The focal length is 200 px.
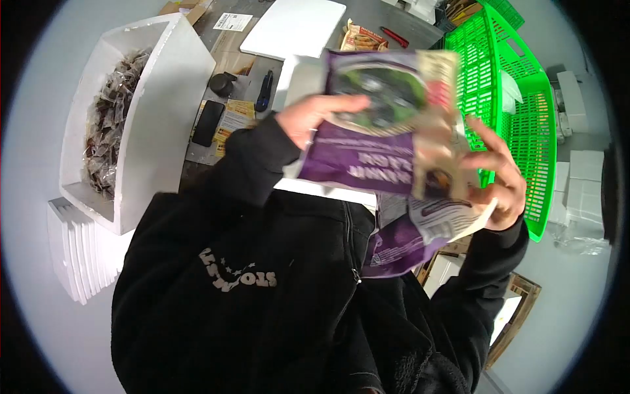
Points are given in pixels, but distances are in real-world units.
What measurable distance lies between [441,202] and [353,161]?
0.11 meters

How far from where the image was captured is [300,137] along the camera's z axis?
24.7cm

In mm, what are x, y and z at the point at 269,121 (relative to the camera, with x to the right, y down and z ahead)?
(-50, -93, 241)

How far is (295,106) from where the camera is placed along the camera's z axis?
0.23 meters

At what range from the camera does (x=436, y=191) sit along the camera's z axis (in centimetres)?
17.6

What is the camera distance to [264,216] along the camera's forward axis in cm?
32.1

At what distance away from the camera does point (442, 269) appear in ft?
4.03

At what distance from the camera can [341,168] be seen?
236 millimetres

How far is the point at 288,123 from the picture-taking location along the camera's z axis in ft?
0.76

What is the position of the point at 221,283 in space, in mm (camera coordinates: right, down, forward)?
(-88, 89, 175)

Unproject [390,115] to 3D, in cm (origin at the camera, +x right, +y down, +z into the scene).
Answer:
(9.1, -8.9, 20.1)

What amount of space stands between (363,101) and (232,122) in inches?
21.00

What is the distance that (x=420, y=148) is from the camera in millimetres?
191

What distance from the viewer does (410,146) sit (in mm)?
196
